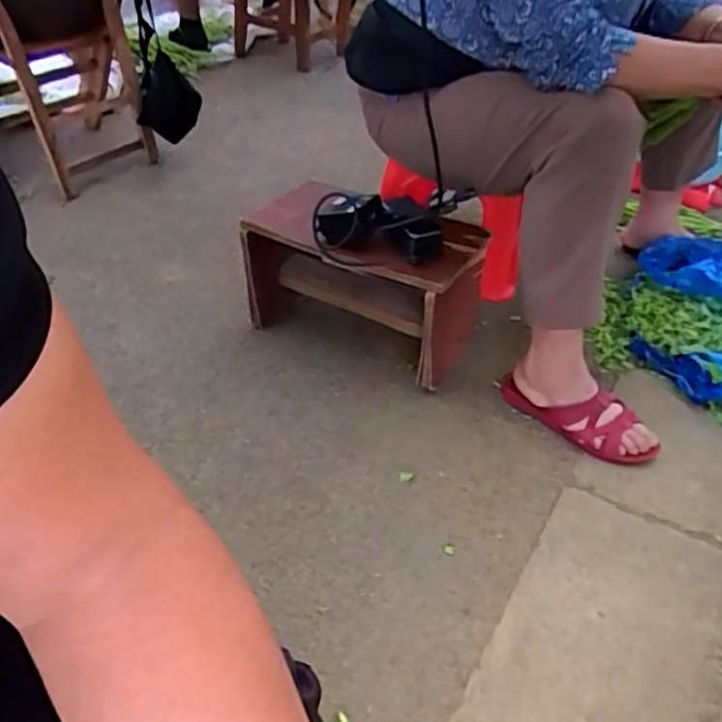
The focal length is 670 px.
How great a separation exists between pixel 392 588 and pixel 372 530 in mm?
84

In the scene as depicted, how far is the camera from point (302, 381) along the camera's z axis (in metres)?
1.107

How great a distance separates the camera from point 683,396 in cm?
108.0

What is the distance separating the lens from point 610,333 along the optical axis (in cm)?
119.0

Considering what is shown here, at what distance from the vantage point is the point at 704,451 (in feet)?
3.324

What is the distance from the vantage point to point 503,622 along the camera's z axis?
0.808m

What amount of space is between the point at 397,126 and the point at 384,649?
0.751 m

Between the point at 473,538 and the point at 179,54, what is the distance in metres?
2.243

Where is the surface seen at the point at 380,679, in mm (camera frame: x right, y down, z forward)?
(22, 351, 740)

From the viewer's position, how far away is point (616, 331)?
3.900 feet

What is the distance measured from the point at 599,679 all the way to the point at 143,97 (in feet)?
5.401

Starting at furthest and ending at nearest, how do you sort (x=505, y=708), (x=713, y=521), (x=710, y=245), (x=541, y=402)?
(x=710, y=245), (x=541, y=402), (x=713, y=521), (x=505, y=708)

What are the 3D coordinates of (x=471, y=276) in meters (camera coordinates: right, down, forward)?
(0.176, -0.135, 1.071)

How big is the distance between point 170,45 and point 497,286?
180.9 centimetres

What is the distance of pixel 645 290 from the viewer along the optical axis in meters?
1.265

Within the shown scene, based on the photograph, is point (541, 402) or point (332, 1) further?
point (332, 1)

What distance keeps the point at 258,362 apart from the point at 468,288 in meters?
0.375

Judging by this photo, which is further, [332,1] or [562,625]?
[332,1]

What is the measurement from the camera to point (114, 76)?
2.019 meters

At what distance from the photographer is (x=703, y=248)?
128.0cm

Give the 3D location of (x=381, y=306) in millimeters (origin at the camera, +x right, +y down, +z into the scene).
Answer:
(35, -92, 1127)

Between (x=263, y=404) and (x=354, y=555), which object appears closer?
(x=354, y=555)

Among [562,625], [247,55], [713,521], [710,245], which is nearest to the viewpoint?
[562,625]
